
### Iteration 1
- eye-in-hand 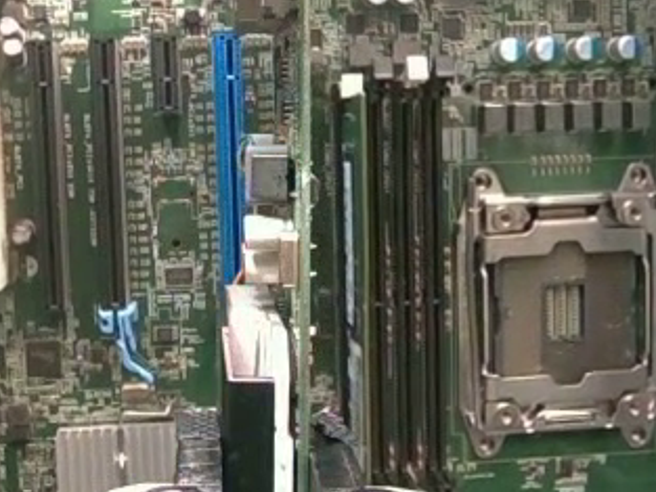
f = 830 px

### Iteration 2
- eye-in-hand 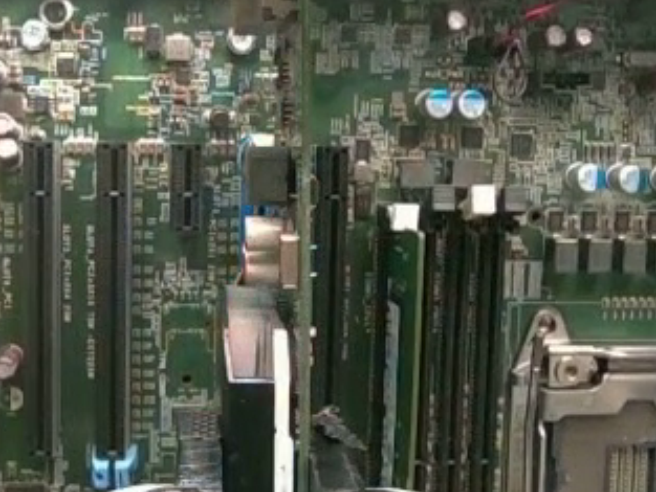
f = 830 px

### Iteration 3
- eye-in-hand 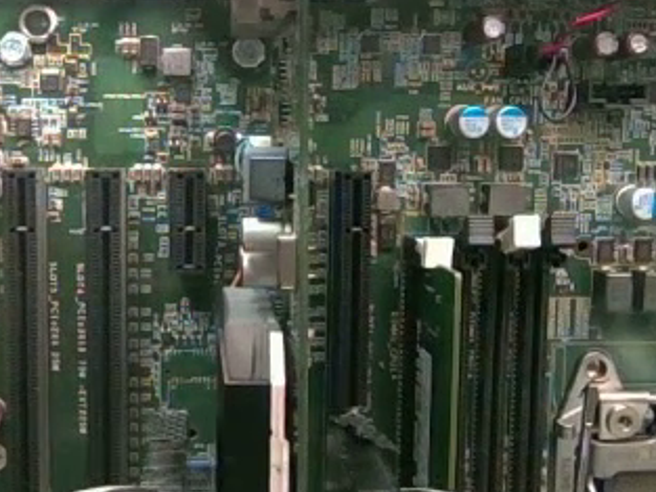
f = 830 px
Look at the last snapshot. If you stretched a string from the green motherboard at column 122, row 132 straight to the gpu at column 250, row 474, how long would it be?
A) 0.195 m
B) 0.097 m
B)
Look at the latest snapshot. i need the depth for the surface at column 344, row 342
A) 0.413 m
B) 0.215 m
B)
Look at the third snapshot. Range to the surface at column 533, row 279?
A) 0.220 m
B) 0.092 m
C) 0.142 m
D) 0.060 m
A)
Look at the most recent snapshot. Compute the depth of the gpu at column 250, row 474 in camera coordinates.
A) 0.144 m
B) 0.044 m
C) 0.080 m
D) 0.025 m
A)
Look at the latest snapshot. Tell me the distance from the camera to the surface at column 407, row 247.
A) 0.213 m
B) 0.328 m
A)
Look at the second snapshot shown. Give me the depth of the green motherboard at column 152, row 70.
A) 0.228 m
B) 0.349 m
A)
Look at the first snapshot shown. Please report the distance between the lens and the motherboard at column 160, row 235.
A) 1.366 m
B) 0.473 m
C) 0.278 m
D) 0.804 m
C)
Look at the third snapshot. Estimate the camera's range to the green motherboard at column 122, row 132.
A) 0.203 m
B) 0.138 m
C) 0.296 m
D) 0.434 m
A)
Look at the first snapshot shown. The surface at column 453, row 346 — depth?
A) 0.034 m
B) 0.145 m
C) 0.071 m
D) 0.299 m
D)
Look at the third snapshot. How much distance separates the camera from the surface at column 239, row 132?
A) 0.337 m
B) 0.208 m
B)
